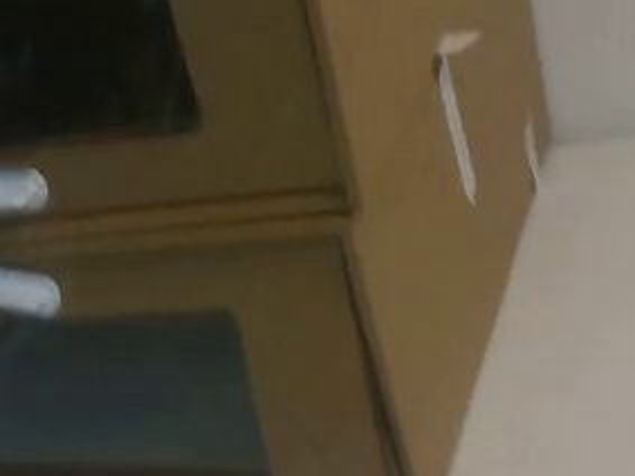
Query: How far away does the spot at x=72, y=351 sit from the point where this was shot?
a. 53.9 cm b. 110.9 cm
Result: a.
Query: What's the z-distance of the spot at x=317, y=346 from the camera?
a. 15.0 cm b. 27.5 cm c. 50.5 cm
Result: c.
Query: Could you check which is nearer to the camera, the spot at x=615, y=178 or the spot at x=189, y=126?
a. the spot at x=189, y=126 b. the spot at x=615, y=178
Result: a.
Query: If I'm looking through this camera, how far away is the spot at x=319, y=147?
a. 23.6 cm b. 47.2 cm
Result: b.
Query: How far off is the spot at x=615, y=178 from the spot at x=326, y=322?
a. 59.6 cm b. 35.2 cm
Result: b.
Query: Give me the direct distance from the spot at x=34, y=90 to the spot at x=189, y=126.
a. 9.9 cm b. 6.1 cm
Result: b.
